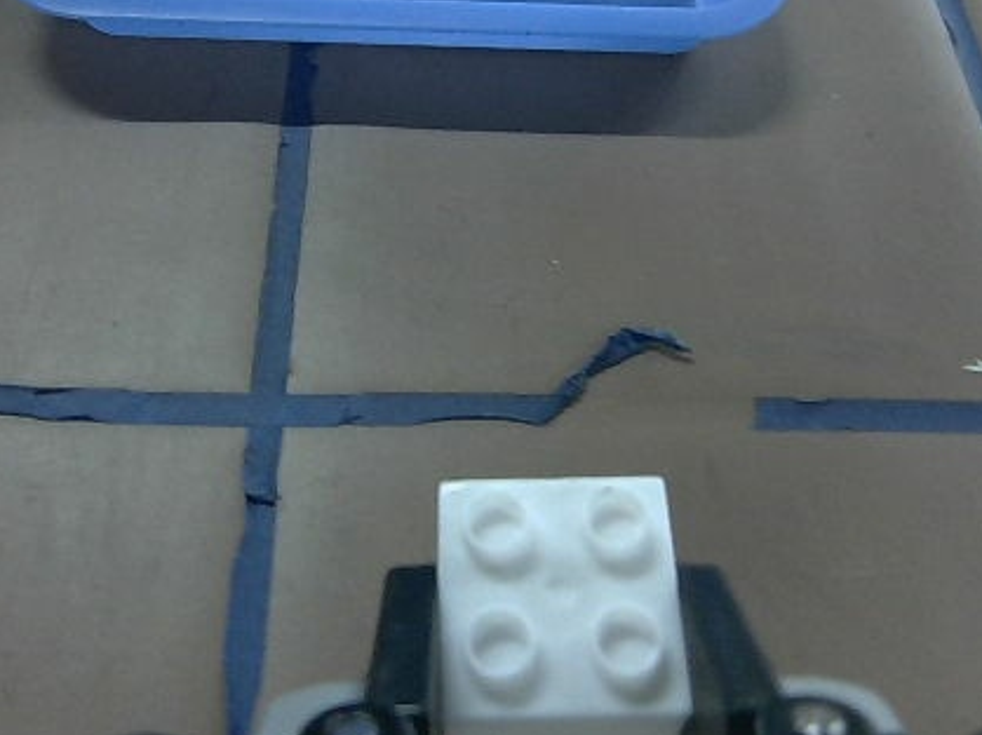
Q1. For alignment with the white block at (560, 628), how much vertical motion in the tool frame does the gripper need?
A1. 1.0cm up.

